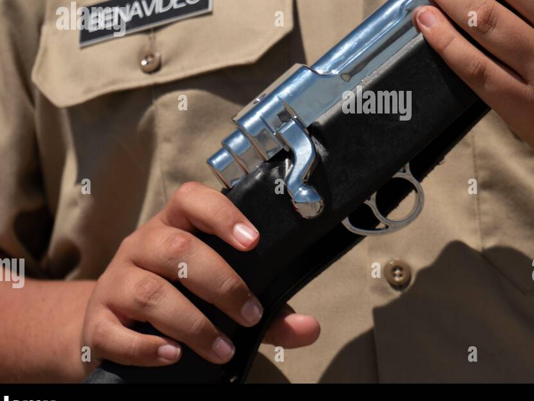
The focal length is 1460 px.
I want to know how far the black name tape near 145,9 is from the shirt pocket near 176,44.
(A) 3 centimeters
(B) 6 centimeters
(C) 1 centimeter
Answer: A
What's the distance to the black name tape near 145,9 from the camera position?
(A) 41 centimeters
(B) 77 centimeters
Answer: B
